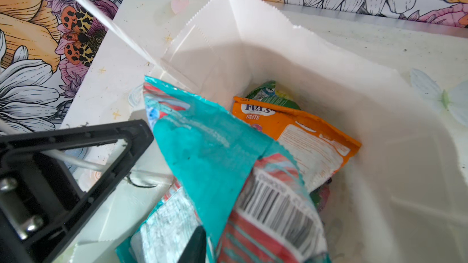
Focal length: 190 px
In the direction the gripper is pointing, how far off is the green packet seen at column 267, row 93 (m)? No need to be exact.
0.17m.
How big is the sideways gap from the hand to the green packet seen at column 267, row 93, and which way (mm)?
Right 44mm.
